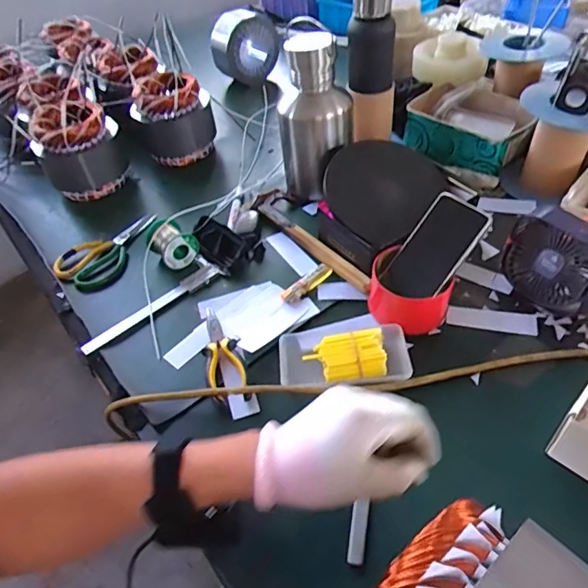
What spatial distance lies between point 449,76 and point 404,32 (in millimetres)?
186

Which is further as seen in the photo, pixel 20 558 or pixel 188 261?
pixel 188 261

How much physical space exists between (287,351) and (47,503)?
1.052 feet

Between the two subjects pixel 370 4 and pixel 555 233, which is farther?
pixel 370 4

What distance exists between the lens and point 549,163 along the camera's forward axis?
795mm

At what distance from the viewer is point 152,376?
61.9 centimetres

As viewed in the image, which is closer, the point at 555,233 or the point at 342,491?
the point at 342,491

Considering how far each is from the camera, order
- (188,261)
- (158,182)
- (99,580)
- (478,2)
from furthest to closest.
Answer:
(478,2)
(99,580)
(158,182)
(188,261)

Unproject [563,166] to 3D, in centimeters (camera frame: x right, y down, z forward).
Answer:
(44.5, -21.0, 79.1)

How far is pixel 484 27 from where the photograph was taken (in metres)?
1.126

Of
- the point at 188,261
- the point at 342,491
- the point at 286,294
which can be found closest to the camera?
the point at 342,491

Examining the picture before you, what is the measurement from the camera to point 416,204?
2.526 feet

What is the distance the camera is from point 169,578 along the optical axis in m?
1.190

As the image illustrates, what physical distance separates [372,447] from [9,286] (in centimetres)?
197.2

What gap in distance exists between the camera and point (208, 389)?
565 mm

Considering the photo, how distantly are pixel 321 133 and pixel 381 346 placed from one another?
39.0 centimetres

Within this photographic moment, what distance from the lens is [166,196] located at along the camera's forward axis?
101.4cm

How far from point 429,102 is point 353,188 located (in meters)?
0.332

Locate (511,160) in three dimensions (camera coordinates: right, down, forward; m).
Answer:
(0.394, -0.241, 0.868)

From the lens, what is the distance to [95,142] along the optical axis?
35.33 inches

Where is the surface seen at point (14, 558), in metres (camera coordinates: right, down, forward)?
(-0.216, 0.205, 0.371)

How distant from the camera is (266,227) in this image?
0.806 m

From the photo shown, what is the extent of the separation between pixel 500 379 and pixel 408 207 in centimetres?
31.7
